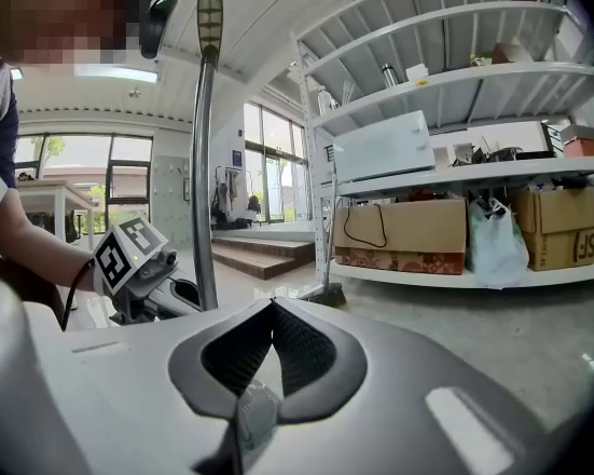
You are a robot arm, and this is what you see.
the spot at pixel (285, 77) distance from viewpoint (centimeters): 328.1
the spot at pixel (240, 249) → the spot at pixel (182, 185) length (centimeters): 195.7
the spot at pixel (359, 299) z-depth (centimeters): 83.3
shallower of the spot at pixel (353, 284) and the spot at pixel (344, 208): spot at pixel (344, 208)
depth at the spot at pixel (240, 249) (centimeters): 186.8
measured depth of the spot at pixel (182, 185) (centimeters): 252.3
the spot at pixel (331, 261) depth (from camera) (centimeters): 90.4
